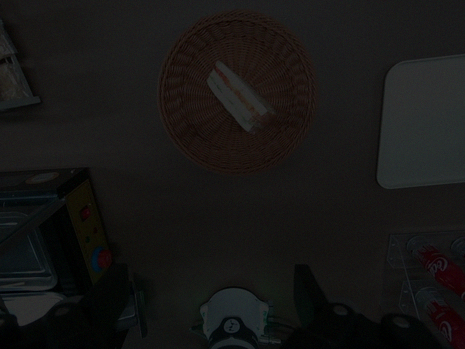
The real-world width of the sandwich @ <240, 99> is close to 5.6cm.
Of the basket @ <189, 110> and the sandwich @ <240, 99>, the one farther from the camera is the basket.
